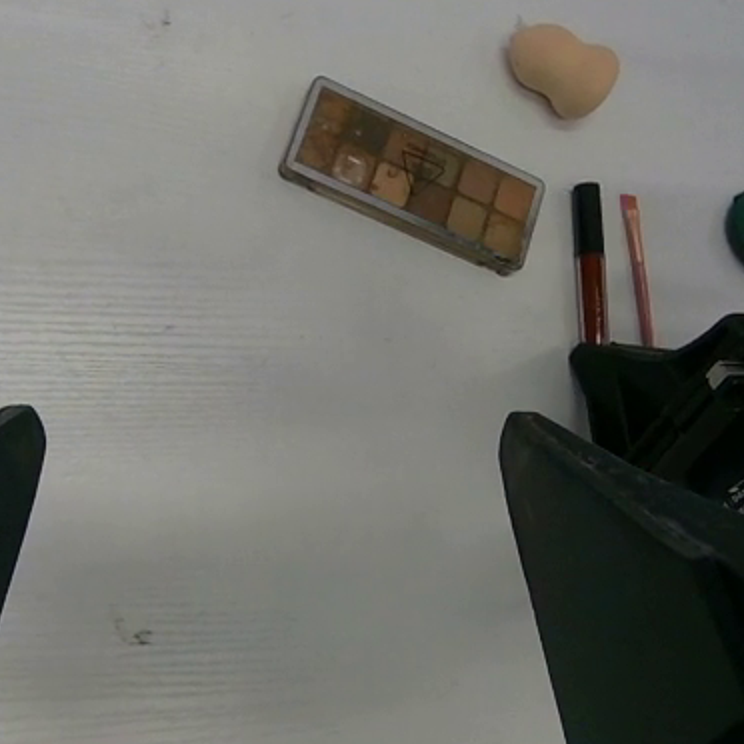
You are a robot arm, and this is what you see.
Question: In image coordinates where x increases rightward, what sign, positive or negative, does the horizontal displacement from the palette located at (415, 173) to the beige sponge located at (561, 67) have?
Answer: Positive.

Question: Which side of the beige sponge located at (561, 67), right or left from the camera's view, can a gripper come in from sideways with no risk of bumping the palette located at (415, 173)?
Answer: Right.

